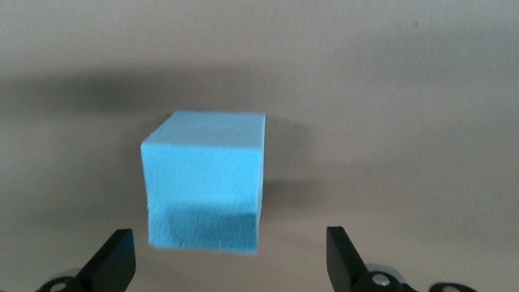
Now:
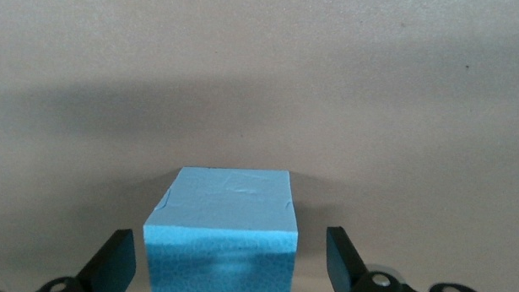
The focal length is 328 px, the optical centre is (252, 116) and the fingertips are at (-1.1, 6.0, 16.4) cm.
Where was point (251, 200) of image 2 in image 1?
[229, 132]
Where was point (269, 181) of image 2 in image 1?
[249, 119]
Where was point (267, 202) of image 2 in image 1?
[242, 133]
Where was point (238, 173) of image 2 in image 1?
[221, 114]
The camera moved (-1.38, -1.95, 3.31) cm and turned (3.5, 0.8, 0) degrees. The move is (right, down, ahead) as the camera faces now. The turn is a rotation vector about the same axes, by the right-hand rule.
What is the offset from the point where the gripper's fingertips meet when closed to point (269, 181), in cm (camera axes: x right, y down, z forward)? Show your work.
Same point in image 1: (249, 119)
Lens distortion: small
With the camera's turn undone = (249, 119) rotated by (-3.5, -0.8, 0) degrees = (244, 139)
Shift in y = 139 - 181 = -42 px
Pixels from centre = 139 - 116 = 23 px
Depth = (focal length · move down - pixels from centre · move ahead) / shift = (328 · (-1.95) - 23 · 3.31) / (-42) = (-639.6 - 76.13) / (-42) = -715.73 / (-42) = 17.0 cm
Right of the camera = (x - centre x) · depth / focal length = (269 - 252) · 17.0 / 328 = 0.9 cm
Down from the camera = (y - centre y) · depth / focal length = (181 - 116) · 17.0 / 328 = 3.4 cm
From the fingertips = (right, down, depth) - fingertips = (0.9, 3.4, 17.0) - (-1.1, 6.0, 16.4) = (2.0, -2.6, 0.6) cm
If I closed now, would that point be between the fingertips? no
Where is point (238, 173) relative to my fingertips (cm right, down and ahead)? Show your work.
Same point in image 1: (221, 114)
Lens distortion: small
With the camera's turn undone = (221, 114) rotated by (-3.5, -0.8, 0) degrees = (216, 134)
Shift in y = 134 - 173 = -39 px
Pixels from centre = 134 - 116 = 18 px
Depth = (focal length · move down - pixels from centre · move ahead) / shift = (328 · (-1.95) - 18 · 3.31) / (-39) = (-639.6 - 59.58) / (-39) = -699.18 / (-39) = 17.9 cm
Right of the camera = (x - centre x) · depth / focal length = (238 - 252) · 17.9 / 328 = -0.8 cm
Down from the camera = (y - centre y) · depth / focal length = (173 - 116) · 17.9 / 328 = 3.1 cm
From the fingertips = (right, down, depth) - fingertips = (-0.8, 3.1, 17.9) - (-1.1, 6.0, 16.4) = (0.3, -2.9, 1.5) cm
If I closed now, would that point be between the fingertips? no
